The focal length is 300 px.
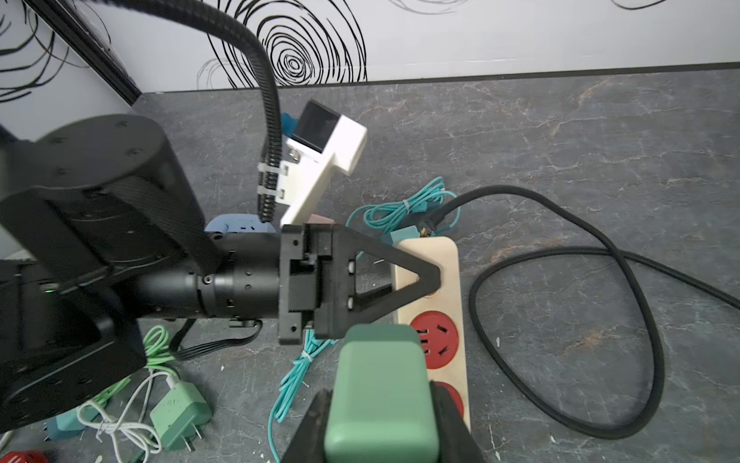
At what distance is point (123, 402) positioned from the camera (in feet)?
1.179

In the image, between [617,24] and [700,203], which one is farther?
[617,24]

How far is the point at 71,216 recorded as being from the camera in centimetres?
14.4

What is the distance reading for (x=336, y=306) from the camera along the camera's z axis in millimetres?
186

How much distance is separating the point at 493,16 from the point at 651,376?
466mm

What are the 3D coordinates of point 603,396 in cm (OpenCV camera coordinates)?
(20.6, 13.6, 26.2)

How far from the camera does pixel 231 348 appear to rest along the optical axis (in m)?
0.363

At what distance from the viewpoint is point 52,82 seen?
614mm

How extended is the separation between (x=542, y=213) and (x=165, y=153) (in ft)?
1.208

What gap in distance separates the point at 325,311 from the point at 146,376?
0.317 metres

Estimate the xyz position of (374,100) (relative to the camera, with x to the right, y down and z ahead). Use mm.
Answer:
(8, -209, 520)

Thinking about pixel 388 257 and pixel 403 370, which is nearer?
pixel 403 370

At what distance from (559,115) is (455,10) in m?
0.214

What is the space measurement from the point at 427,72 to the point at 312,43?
216 millimetres

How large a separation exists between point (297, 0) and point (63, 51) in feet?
1.668

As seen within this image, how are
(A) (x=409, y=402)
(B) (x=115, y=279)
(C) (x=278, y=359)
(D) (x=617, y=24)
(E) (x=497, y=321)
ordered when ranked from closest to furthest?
(A) (x=409, y=402) < (B) (x=115, y=279) < (E) (x=497, y=321) < (C) (x=278, y=359) < (D) (x=617, y=24)

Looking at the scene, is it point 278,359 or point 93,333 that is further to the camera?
point 278,359

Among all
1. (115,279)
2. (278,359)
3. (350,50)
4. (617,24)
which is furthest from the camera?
(350,50)

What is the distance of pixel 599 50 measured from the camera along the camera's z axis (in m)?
0.446

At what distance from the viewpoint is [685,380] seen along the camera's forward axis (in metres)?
0.254

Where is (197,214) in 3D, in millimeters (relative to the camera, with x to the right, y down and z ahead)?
(-100, -9, 180)

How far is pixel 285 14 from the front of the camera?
0.531 meters

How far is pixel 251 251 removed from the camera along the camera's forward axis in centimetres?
19.9
